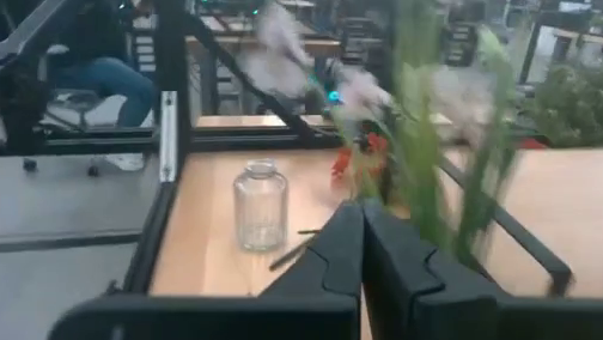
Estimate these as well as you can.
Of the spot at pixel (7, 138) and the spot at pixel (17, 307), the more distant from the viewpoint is the spot at pixel (17, 307).
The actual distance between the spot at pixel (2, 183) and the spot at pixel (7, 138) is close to 6 feet.
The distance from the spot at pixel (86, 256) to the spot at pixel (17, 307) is 1 foot.
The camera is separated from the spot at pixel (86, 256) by 5 feet.
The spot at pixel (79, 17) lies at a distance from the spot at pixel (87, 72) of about 5 feet.
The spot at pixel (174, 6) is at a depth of 2 feet.
